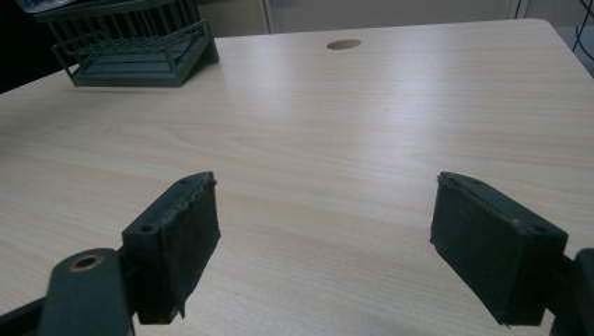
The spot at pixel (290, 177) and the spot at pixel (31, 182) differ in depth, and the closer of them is the spot at pixel (290, 177).
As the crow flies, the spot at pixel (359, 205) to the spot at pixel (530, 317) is 12 cm.
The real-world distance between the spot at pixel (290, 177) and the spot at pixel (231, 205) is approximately 5 cm.
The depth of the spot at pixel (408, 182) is 20 cm.
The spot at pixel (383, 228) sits 17 cm from the camera.
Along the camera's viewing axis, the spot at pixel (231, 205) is 20 cm out.
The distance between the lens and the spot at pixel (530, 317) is 7 cm.
